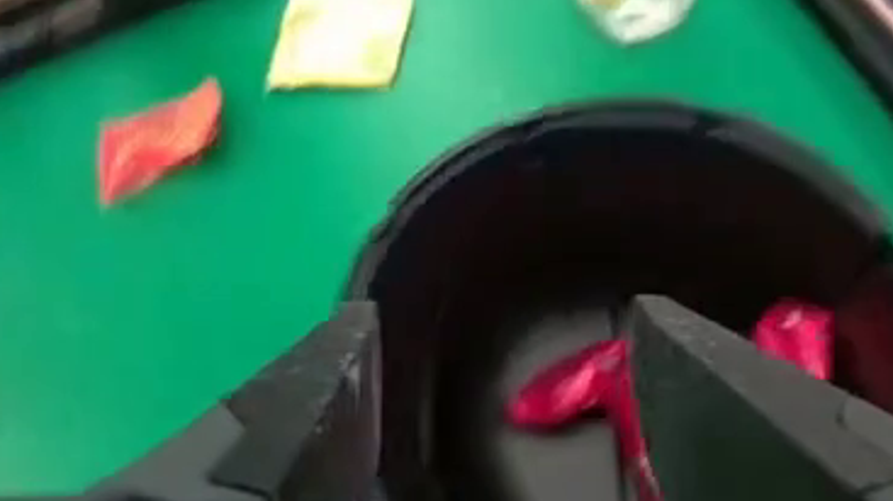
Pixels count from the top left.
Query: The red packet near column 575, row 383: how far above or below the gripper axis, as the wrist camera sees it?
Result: 5.0 inches down.
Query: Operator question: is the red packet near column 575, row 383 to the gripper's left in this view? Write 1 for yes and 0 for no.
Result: 0
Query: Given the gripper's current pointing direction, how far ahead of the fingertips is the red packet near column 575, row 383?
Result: 7.3 inches.
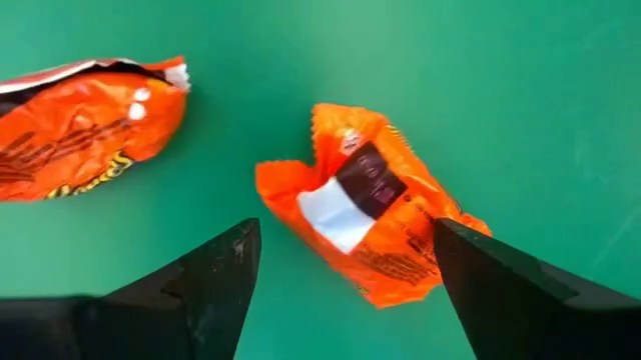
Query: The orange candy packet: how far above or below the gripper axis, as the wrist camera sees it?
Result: 0.5 inches up.
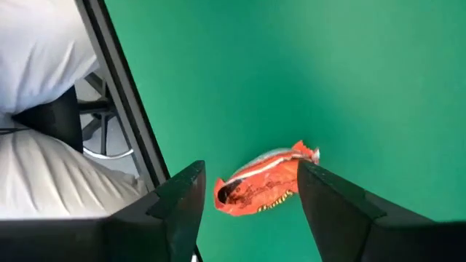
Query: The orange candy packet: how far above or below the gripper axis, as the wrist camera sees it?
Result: 1.2 inches down.
